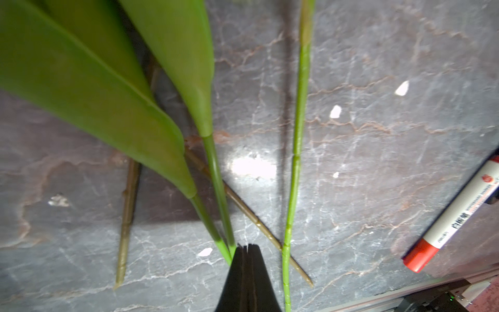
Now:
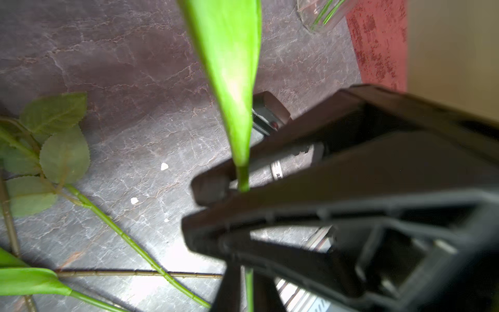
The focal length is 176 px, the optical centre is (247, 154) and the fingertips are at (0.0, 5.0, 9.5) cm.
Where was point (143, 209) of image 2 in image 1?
[332, 136]
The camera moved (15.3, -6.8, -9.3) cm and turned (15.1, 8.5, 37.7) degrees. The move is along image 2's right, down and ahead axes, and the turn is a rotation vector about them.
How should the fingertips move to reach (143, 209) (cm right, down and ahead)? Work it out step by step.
In image 1: (332, 136)
Lens distortion: small
Corrected for the turn = (332, 136) rotated by (-15.1, -8.5, -37.7) degrees = (290, 142)
Shift in x = 290 − 143 = 147 px
Pixels from centre = 290 − 247 = 43 px
Depth = (focal length × move right − pixels from centre × move ahead) / shift = (176 × 15.3 − 43 × (-9.3)) / 147 = (2692.8 − (-399.9)) / 147 = 3092.7 / 147 = 21.0 cm
Right of the camera ≈ -12.5 cm
Down from the camera ≈ 6.1 cm
Offset = (right, down, depth) − fingertips = (-12.5, 6.1, 21.0) − (0.0, 5.0, 9.5) = (-12.5, 1.1, 11.5) cm
Between the fingers? no
